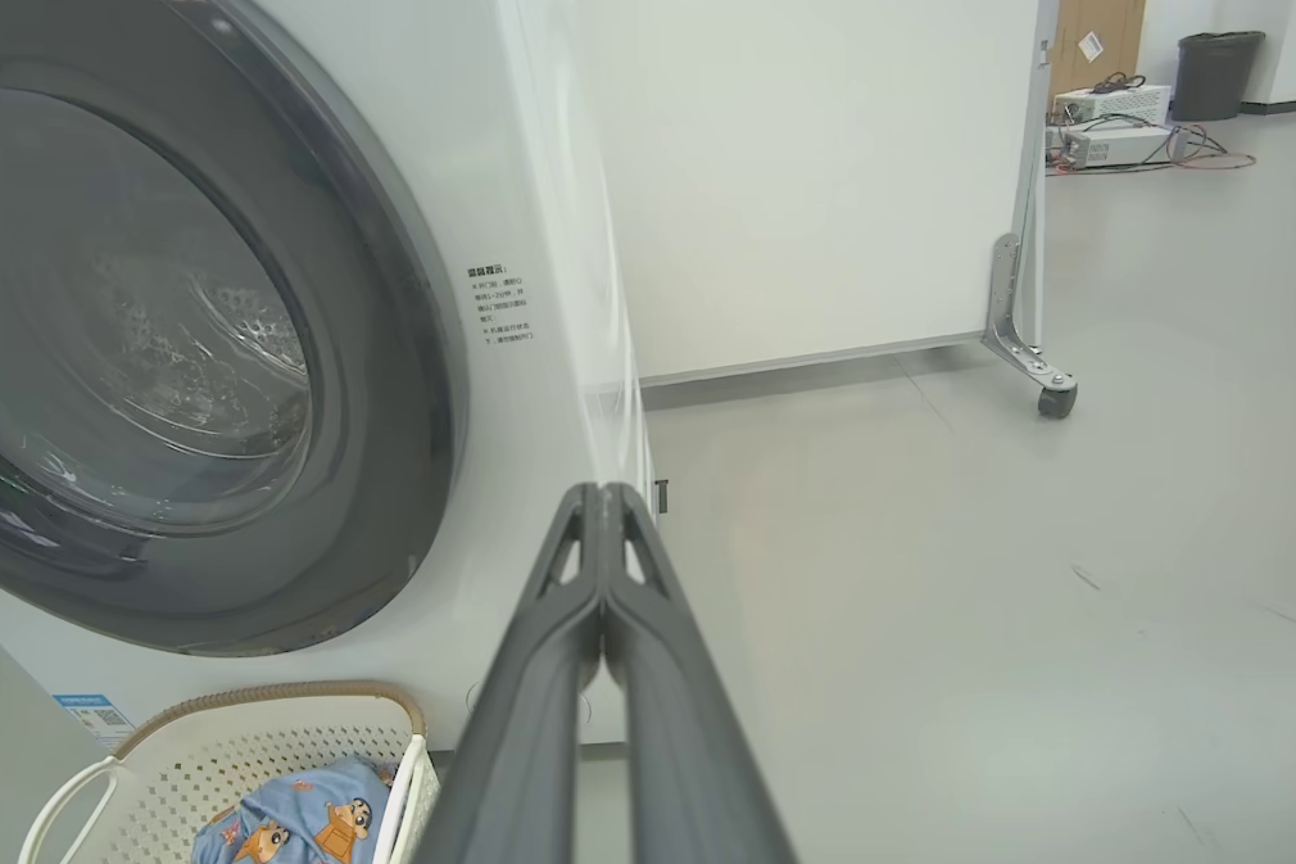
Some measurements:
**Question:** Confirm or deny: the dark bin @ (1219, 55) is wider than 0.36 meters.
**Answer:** No.

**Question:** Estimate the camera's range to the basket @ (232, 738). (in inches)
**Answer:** 22.3 inches.

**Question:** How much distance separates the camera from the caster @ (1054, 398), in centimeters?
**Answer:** 88.7 centimeters.

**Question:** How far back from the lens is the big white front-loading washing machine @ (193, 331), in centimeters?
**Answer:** 42.8 centimeters.

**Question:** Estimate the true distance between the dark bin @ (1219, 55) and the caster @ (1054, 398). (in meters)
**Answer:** 2.389 meters.

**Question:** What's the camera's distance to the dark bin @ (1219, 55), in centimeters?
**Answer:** 207.9 centimeters.

